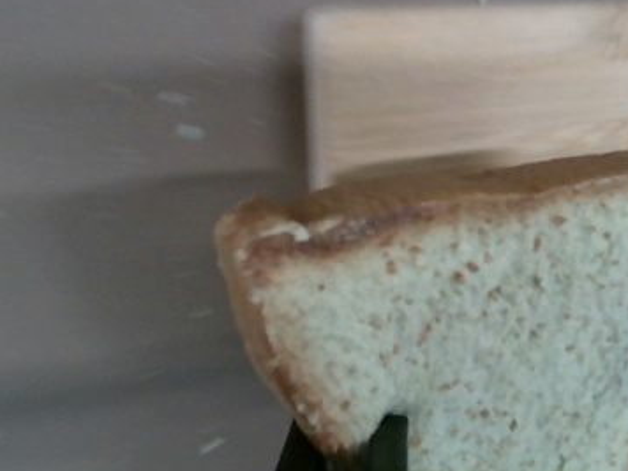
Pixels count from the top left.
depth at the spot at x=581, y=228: 15.3 cm.
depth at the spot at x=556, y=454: 17.7 cm.
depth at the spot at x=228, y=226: 13.8 cm.
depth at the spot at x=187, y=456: 23.2 cm.
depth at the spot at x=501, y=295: 15.1 cm.
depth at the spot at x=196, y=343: 21.8 cm.
